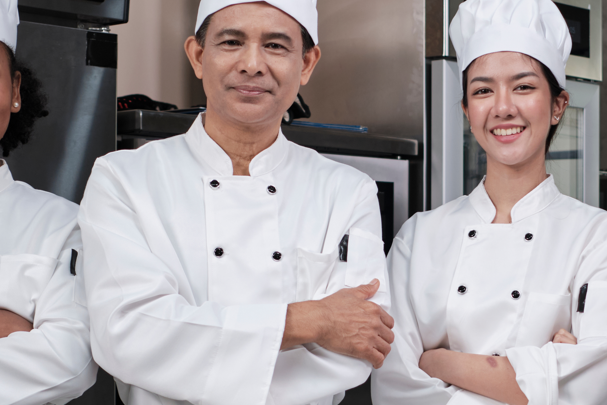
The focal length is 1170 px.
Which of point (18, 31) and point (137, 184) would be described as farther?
point (18, 31)

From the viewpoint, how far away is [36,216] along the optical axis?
90.6 inches

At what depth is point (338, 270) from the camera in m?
2.17

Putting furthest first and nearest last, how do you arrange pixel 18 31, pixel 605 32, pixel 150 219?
pixel 605 32, pixel 18 31, pixel 150 219

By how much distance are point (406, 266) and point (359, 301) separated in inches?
17.2

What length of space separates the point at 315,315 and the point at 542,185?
69 cm

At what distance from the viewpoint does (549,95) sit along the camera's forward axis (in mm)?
2441

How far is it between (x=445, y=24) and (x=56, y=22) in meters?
1.04

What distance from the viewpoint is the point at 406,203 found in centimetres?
318

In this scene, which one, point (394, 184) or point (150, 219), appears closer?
point (150, 219)

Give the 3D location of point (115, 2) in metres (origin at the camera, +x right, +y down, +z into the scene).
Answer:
(-0.44, -0.47, 2.84)

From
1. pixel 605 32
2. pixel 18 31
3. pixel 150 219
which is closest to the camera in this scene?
pixel 150 219

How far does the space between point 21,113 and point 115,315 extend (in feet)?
2.39

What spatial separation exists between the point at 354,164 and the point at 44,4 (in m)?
0.85

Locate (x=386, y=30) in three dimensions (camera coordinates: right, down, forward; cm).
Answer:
(24, -48, 333)

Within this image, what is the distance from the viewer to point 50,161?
2645 millimetres

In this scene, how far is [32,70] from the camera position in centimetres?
264

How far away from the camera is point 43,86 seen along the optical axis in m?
2.66

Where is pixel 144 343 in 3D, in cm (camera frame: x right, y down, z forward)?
(-27, 24, 197)

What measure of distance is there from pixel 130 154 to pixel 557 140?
1.60 meters

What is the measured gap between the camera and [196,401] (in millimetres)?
1974

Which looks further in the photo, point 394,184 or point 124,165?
point 394,184

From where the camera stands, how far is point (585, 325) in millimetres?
2203
